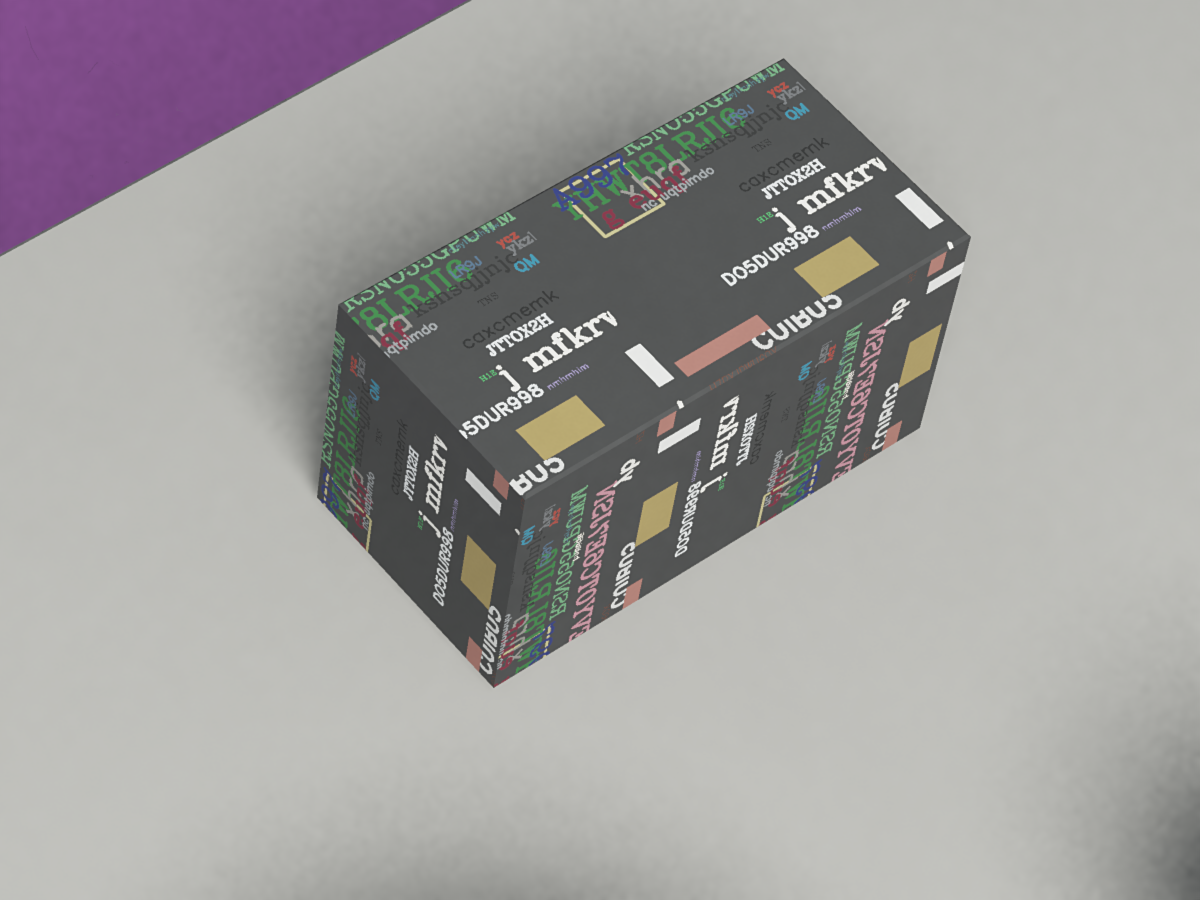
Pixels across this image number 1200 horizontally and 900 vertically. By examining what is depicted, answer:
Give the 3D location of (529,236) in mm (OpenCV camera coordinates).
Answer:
(-15, -47, 1062)

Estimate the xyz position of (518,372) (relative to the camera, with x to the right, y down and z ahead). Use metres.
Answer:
(-0.017, -0.017, 1.038)

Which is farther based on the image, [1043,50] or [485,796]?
[1043,50]

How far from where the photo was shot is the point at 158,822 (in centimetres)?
104.3

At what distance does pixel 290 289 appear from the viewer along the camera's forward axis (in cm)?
113.7

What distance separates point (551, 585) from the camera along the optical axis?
1.056 m

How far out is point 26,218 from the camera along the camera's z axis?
6.625ft

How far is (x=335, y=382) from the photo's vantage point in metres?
1.064

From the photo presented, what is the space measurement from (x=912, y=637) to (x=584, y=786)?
0.087 meters

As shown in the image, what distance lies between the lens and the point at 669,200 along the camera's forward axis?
42.24 inches

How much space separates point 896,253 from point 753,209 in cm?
3.3

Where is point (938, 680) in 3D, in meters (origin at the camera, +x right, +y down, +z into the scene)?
(0.076, 0.052, 1.089)

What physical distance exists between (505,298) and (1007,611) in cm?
14.3

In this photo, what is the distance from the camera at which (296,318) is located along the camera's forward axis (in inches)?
44.56

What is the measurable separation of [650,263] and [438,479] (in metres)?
0.067

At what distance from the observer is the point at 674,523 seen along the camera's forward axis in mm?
1077

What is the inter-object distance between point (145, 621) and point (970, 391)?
20.6cm

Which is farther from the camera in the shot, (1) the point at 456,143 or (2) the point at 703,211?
(1) the point at 456,143

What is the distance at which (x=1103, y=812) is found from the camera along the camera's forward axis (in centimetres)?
107.2

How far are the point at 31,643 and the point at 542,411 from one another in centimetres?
12.9
